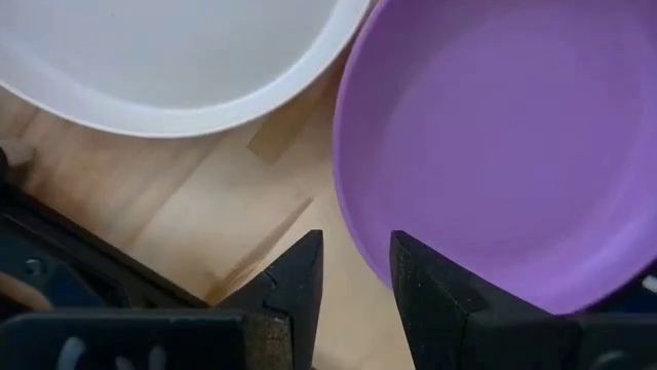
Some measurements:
Query: Left or right: where is the magenta plate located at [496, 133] relative to the jaws?
Result: Right.
Query: With 0.1 m more along my pointing direction, would I still be short of the magenta plate?
Result: No.
Query: In the hand cam, gripper up or down to aim squarely at the magenta plate?
Result: Up.
